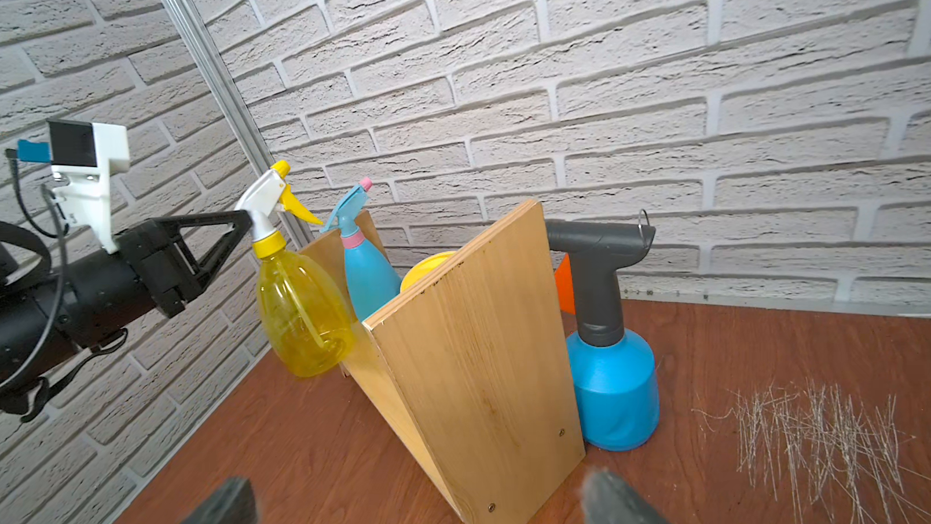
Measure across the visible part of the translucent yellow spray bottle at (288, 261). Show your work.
True size ≈ 19.0 cm
Endpoints: (260, 177), (324, 370)
Size in the image = √((324 − 260)² + (370 − 177)²) = 203 px
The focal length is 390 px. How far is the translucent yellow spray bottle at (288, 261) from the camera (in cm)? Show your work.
Distance from the camera = focal length × true size ÷ size in the image = 390 × 19.0 ÷ 203 = 36.5 cm
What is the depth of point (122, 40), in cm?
63.4
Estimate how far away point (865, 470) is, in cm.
34.3
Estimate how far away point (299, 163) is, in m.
0.817
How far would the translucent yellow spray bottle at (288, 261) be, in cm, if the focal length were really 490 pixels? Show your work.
Distance from the camera = focal length × true size ÷ size in the image = 490 × 19.0 ÷ 203 = 45.9 cm
